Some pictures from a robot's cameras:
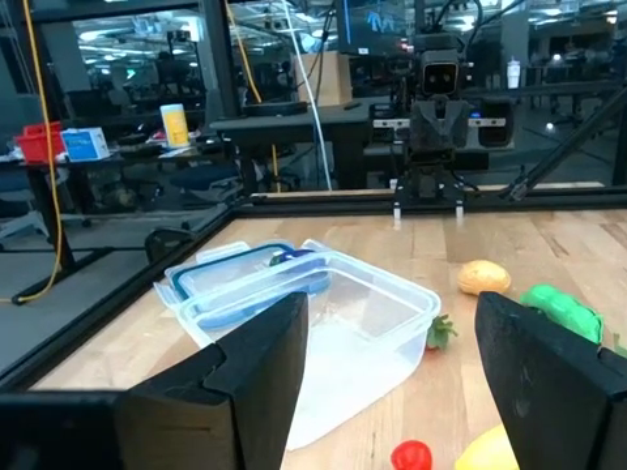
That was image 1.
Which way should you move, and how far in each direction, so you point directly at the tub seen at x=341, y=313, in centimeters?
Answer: left 2.7 centimetres, then down 17.1 centimetres
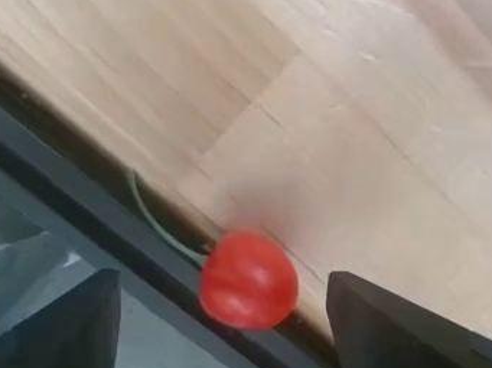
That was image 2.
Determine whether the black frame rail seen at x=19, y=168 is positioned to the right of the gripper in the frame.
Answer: no
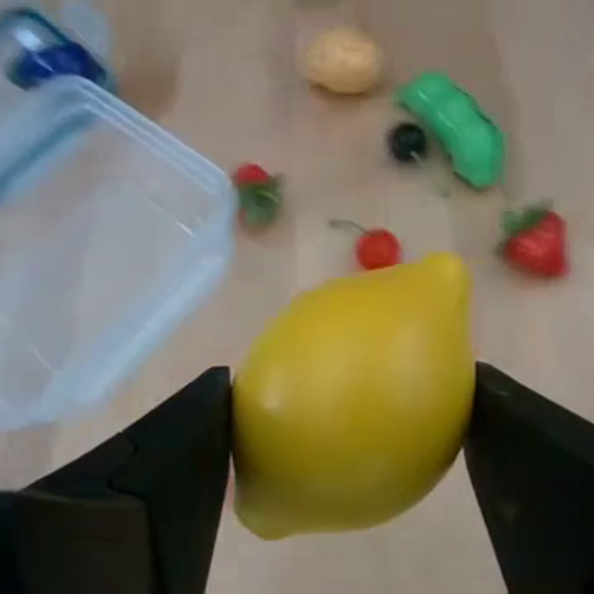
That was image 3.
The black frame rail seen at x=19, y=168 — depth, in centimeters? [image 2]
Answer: roughly 12.6 centimetres
